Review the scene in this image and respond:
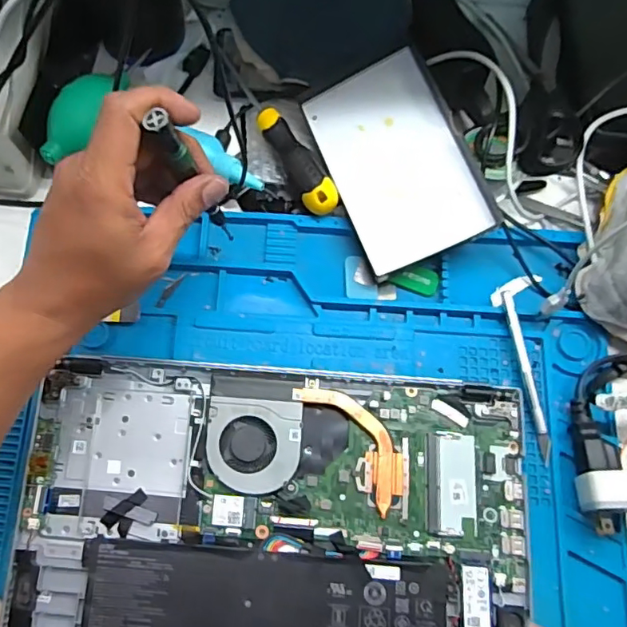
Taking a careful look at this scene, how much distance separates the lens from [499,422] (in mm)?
402

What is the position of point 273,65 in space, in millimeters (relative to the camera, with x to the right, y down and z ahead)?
(-40, -220, 504)

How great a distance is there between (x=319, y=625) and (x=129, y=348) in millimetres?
248

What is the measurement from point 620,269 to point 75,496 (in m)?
0.441

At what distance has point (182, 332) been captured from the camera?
41.2 cm

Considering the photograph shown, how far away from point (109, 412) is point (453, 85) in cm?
38.9

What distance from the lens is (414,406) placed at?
399mm

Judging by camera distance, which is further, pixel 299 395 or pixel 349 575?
pixel 299 395

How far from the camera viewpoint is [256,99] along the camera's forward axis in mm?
484

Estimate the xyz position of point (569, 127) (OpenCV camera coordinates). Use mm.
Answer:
(198, -143, 468)

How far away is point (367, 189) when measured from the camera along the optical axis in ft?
1.536

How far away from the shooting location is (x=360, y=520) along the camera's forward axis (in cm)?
36.5

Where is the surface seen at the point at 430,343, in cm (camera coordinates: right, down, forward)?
(9.1, 2.7, 43.3)

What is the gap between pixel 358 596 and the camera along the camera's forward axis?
34.3 cm

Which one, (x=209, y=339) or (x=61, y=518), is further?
(x=209, y=339)

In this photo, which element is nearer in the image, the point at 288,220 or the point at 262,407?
the point at 262,407

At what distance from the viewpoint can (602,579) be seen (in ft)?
1.252

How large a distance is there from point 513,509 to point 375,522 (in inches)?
3.84

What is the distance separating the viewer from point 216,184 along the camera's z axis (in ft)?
1.098

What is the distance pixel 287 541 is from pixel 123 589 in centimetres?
11.9

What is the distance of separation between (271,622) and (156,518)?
0.107 metres

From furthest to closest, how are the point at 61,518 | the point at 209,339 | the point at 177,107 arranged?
the point at 209,339 > the point at 61,518 > the point at 177,107

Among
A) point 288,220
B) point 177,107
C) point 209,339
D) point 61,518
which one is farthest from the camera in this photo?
point 288,220
